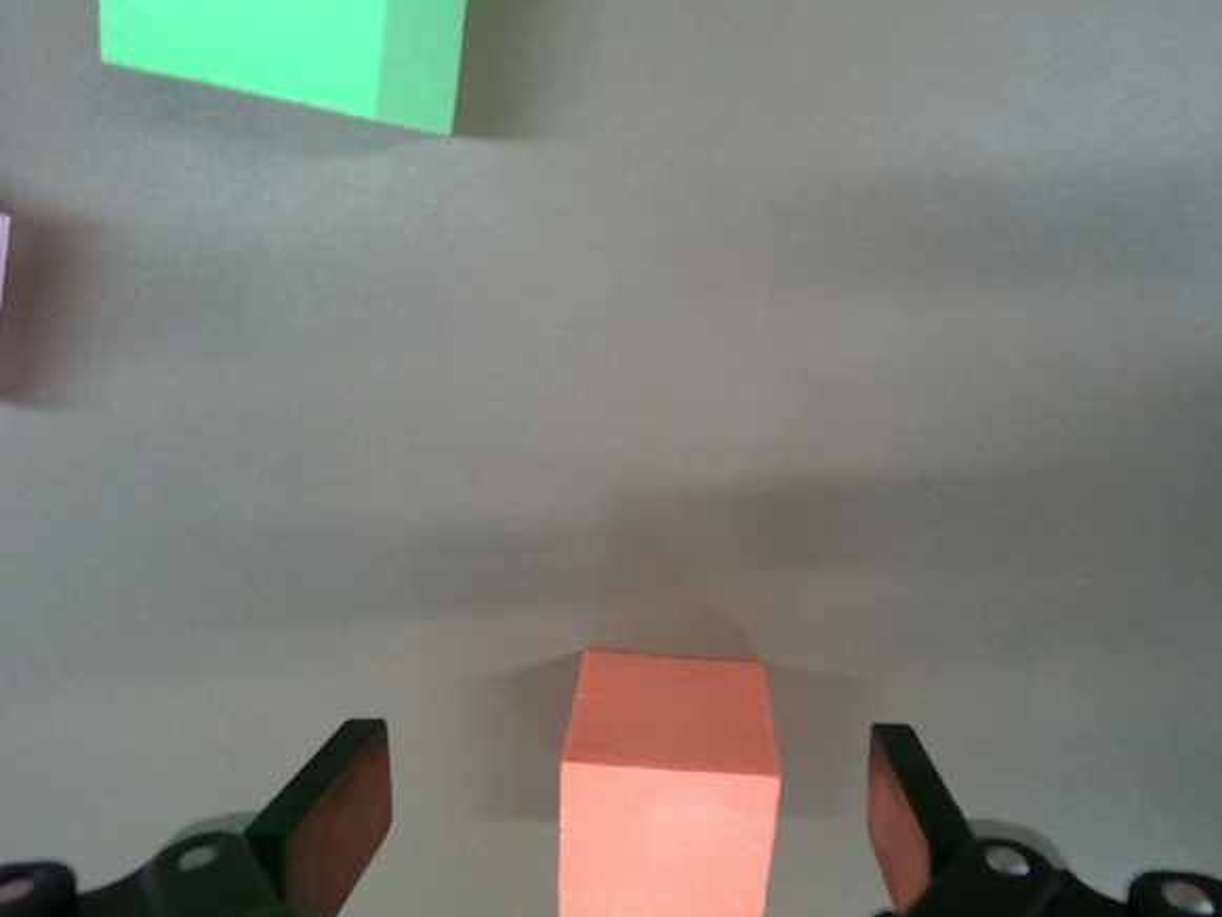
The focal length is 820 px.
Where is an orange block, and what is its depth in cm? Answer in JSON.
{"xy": [669, 766], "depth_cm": 23.1}
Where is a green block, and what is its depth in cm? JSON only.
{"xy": [343, 30], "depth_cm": 17.3}
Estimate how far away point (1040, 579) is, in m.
0.274
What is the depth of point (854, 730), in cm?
29.4
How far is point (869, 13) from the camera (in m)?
0.222
